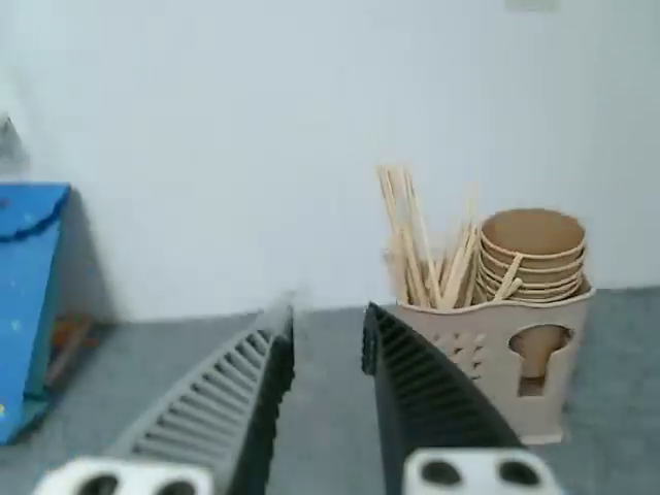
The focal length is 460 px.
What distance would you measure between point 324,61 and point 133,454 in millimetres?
475

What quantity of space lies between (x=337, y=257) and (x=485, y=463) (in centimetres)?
52.1

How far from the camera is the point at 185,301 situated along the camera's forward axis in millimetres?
618

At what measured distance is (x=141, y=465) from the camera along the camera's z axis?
0.074m

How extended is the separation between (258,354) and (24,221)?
50.3 cm

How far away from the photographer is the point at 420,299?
1.307 feet

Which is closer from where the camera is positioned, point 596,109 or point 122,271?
point 596,109

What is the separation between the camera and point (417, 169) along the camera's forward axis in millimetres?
545

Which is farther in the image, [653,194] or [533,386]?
[653,194]

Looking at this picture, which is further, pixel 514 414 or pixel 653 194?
pixel 653 194

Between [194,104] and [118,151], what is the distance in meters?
0.105

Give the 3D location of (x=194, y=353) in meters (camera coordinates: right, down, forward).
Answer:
(-0.162, 0.124, 0.563)

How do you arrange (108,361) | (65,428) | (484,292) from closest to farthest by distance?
(484,292)
(65,428)
(108,361)

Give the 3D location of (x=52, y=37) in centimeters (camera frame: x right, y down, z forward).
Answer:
(-28.2, -21.7, 47.4)

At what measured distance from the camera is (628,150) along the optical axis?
0.538m

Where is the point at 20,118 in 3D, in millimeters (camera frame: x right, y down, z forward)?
(-338, -145, 510)

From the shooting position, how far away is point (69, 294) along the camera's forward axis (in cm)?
61.0

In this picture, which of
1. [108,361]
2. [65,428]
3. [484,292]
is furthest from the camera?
[108,361]

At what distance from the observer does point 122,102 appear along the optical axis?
1.658ft

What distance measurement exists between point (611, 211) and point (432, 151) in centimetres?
23.8

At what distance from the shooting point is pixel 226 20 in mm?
471

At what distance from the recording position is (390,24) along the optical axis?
1.564 ft

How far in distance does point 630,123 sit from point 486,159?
0.162m
